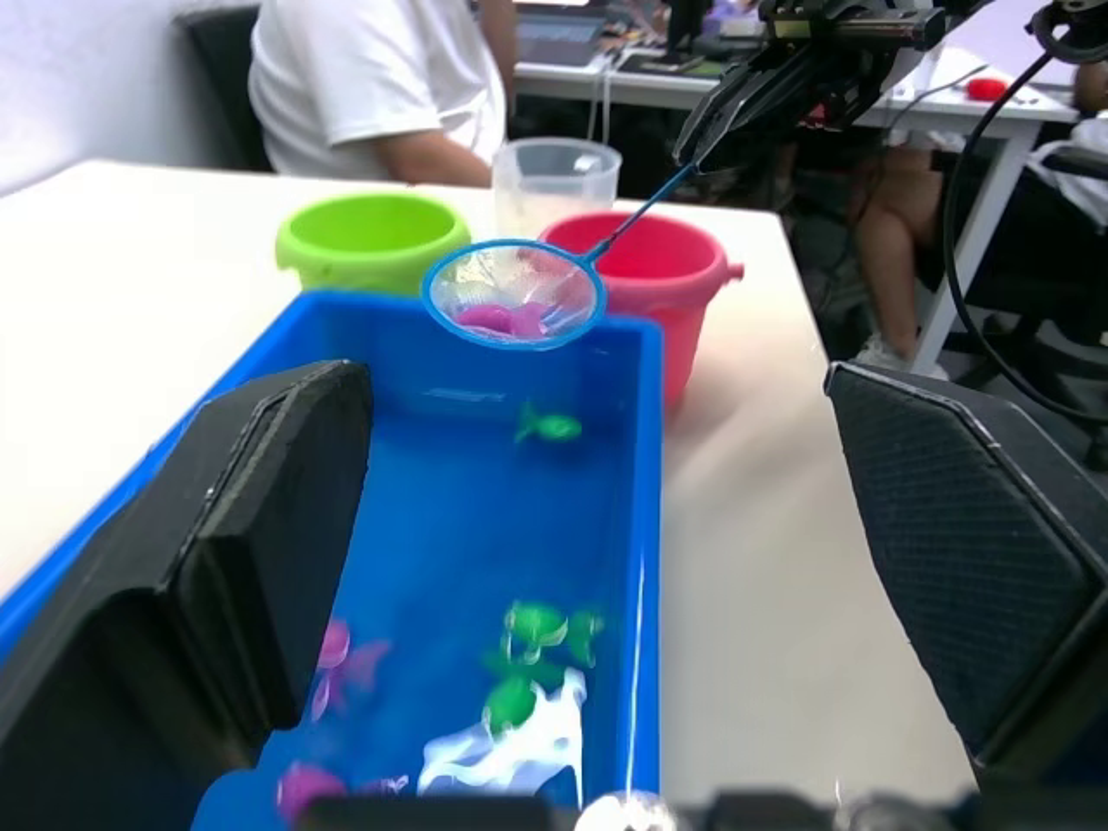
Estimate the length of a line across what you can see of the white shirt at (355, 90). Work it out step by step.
Real size ≈ 34.2 cm
Endpoints: (250, 90), (502, 90)
Size in pixels = 502 - 250 = 252 px
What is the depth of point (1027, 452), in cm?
6.5
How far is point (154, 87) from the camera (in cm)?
85.1
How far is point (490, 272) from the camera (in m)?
0.301
